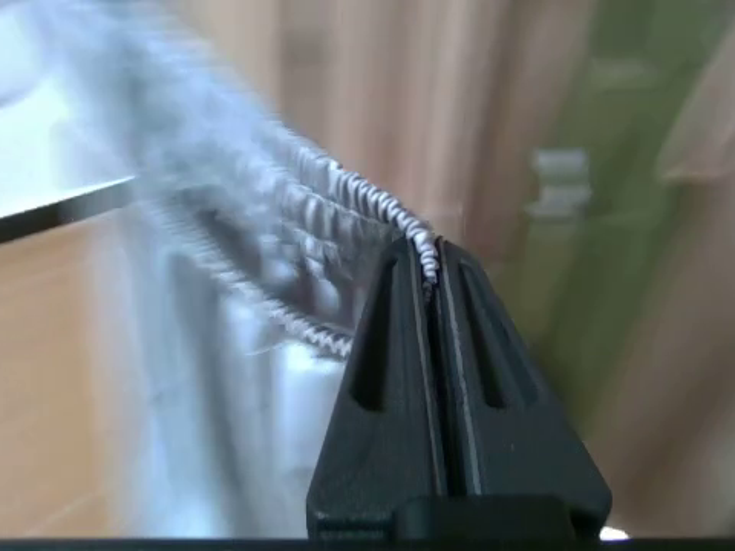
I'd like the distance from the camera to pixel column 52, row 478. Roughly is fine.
99 cm
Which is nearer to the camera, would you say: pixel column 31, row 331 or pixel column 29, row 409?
Pixel column 29, row 409
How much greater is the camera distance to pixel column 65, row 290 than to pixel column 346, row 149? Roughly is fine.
50 cm
